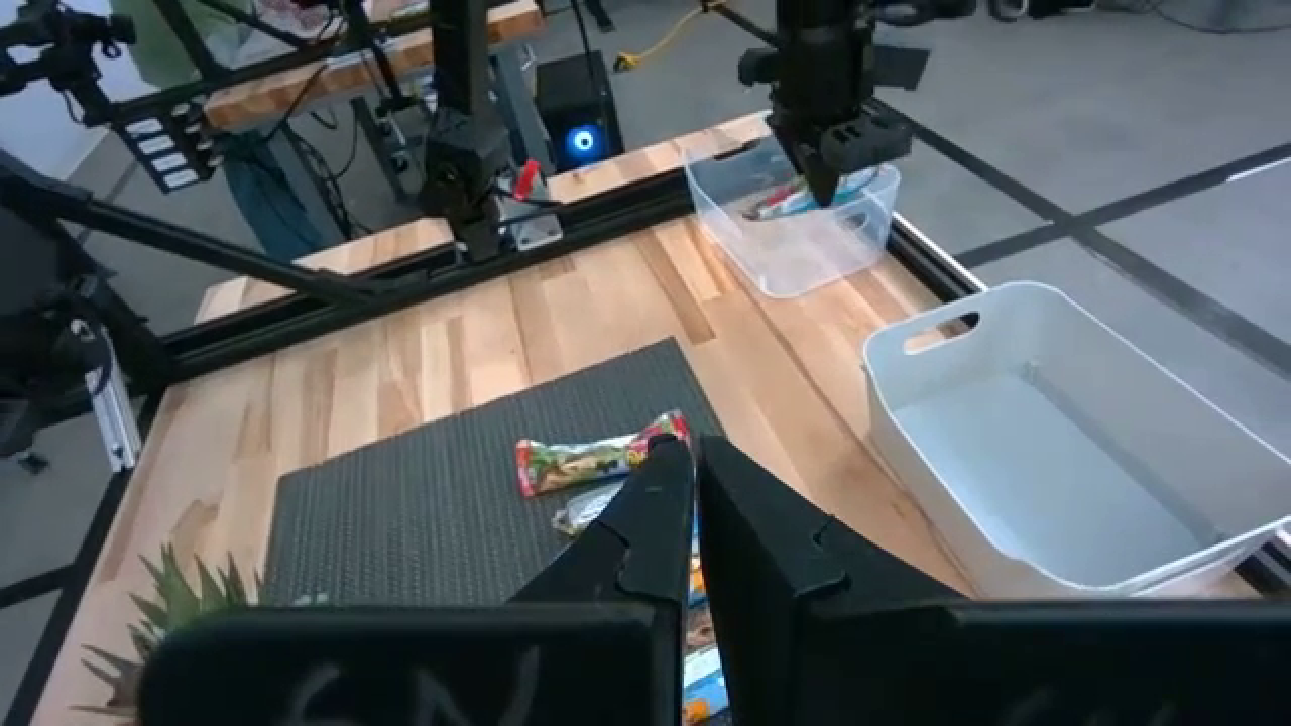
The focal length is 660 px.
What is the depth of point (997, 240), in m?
1.909
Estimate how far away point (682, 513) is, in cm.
7.7
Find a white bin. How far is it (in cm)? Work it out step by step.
Location: (1096, 487)
Edge pixels: (970, 576), (1137, 349)
Size in the image = √((1137 − 970)² + (576 − 349)²) = 282 px
Physical size ≈ 16.5 cm
Depth = focal length × physical size / size in the image = 660 × 16.5 / 282 = 38.6 cm
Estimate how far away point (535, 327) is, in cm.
63.7
